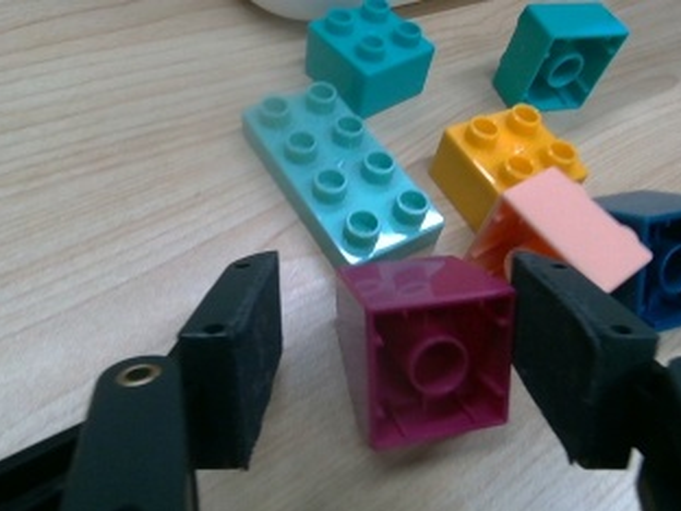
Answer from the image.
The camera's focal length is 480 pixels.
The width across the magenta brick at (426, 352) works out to 2.6 cm.
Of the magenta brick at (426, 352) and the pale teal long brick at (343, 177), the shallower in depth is the magenta brick.
